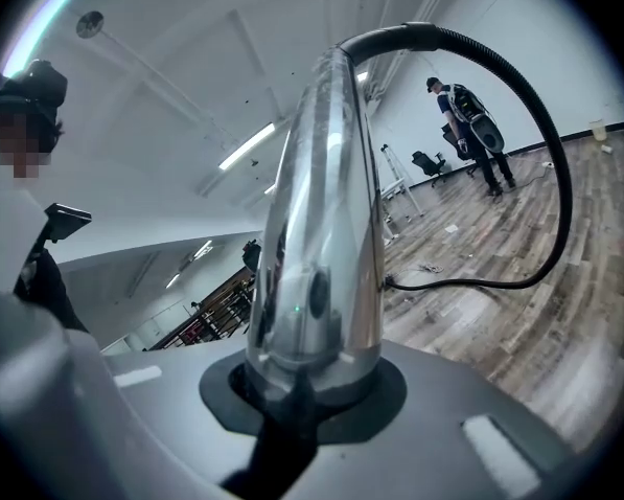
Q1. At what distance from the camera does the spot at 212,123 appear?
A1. Roughly 87 inches

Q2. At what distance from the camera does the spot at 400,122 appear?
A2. Roughly 138 inches

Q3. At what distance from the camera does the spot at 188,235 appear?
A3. Roughly 99 inches

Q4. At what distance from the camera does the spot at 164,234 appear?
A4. Roughly 78 inches

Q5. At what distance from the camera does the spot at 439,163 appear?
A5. Roughly 127 inches

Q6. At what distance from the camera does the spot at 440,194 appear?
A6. Roughly 110 inches

